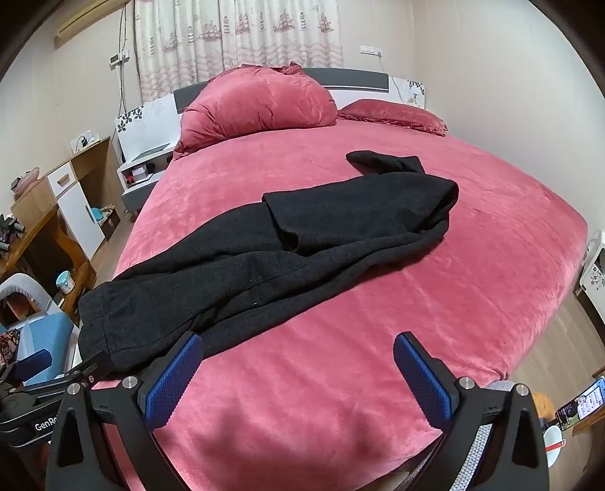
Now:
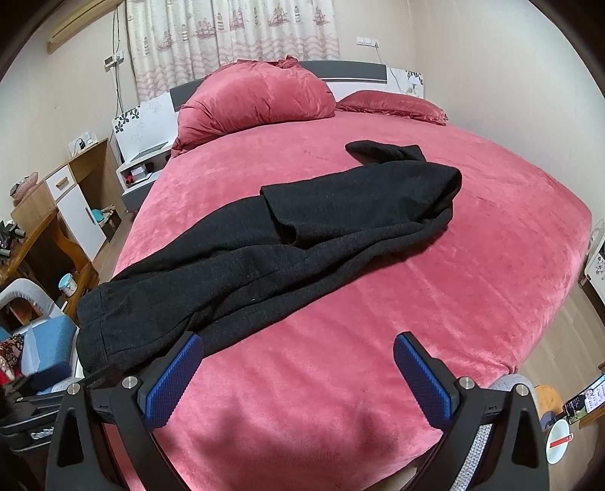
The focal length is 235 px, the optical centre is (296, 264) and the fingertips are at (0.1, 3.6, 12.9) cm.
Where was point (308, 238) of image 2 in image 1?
[310, 246]
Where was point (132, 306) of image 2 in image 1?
[135, 307]
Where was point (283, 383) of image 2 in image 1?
[282, 384]
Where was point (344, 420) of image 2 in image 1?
[341, 420]
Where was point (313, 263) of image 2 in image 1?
[313, 270]
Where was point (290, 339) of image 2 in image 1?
[290, 342]
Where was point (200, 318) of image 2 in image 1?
[203, 320]
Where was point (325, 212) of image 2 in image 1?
[325, 220]
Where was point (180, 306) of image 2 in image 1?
[183, 308]
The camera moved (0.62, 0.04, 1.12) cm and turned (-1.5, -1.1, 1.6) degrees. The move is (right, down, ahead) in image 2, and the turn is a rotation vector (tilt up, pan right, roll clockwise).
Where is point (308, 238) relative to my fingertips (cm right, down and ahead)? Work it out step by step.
In image 1: (310, 246)
Lens distortion: small
With the camera's turn undone = (310, 246) rotated by (1.5, 1.1, -1.6) degrees = (314, 239)
Disparity in x = 314 - 308 = 6 px, too small to triangulate
Depth ≈ 28.2 cm
Right of the camera = (x - centre x) × depth / focal length = (308 - 296) × 28.2 / 235 = 1.4 cm
Down from the camera = (y - centre y) × depth / focal length = (238 - 264) × 28.2 / 235 = -3.1 cm
From the fingertips = (right, down, depth) - fingertips = (1.4, -3.1, 28.2) - (0.1, 3.6, 12.9) = (1.3, -6.7, 15.3) cm
Is that point where the fingertips would close? no
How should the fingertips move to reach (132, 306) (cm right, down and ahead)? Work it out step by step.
In image 1: (135, 307)
Lens distortion: too large to triangulate
Depth ≈ 23.0 cm
Right of the camera ≈ -19.8 cm
Down from the camera ≈ 5.0 cm
From the fingertips = (right, down, depth) - fingertips = (-19.8, 5.0, 23.0) - (0.1, 3.6, 12.9) = (-19.9, 1.4, 10.1) cm
Is that point where the fingertips would close? no
